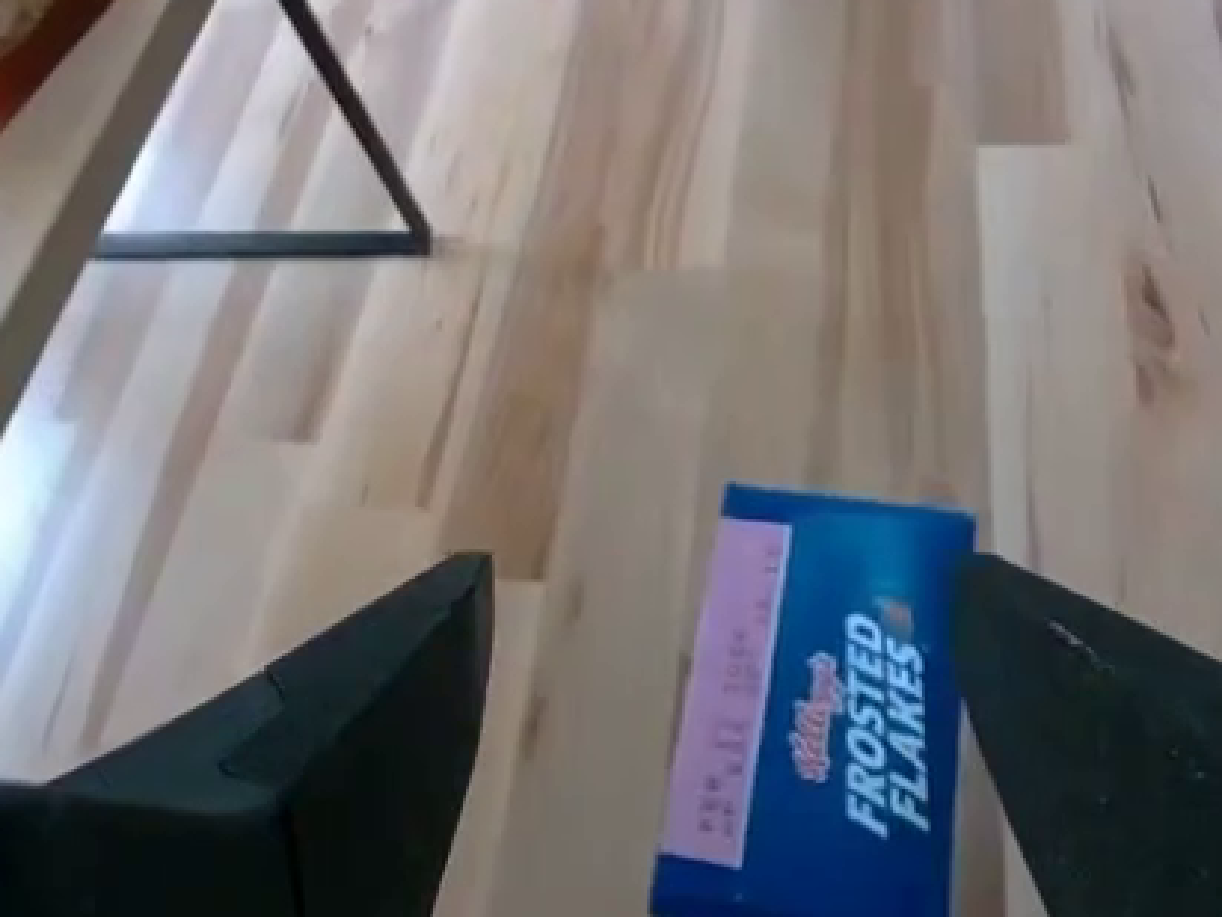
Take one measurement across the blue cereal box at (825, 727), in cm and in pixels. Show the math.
Real size: about 4.1 cm
Endpoints: (682, 710), (956, 743)
Size in pixels = sqrt((956 - 682)^2 + (743 - 710)^2) = 276 px
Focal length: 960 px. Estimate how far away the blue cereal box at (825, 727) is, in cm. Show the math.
Distance = focal length * real size / size in pixels = 960 * 4.1 / 276 = 14.3 cm
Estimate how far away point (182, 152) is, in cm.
42.1
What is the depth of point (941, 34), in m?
0.379
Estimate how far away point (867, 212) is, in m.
0.344
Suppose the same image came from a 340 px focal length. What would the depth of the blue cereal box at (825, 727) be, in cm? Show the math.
Distance = focal length * real size / size in pixels = 340 * 4.1 / 276 = 5.1 cm
